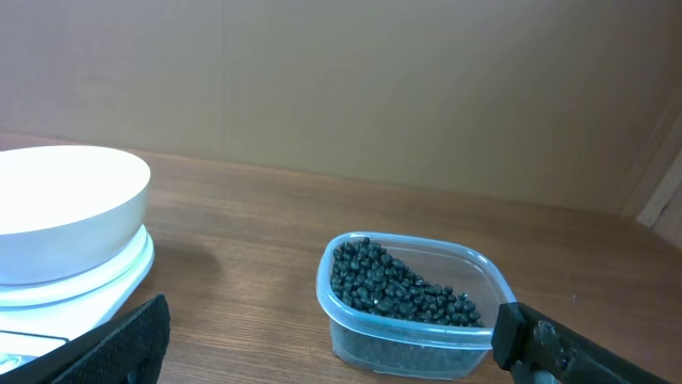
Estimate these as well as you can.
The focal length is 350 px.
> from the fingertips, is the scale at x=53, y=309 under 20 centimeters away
No
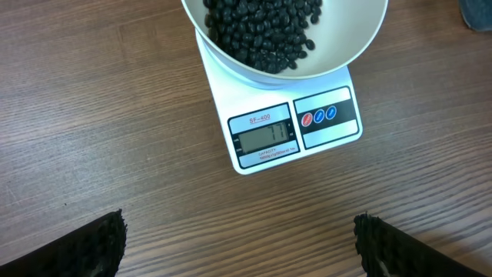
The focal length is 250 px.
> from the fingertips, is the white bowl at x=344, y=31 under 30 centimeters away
Yes
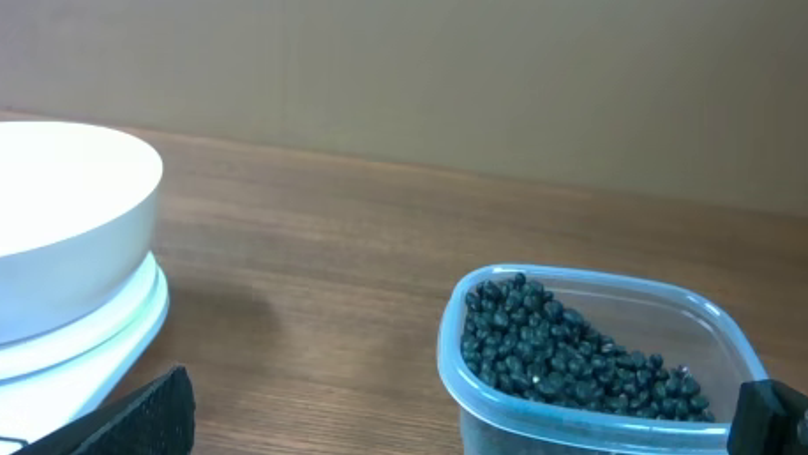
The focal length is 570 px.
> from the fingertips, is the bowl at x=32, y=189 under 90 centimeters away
Yes
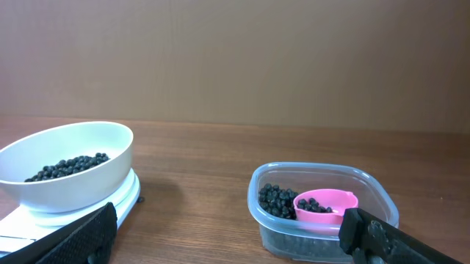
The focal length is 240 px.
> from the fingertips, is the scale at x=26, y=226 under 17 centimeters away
No
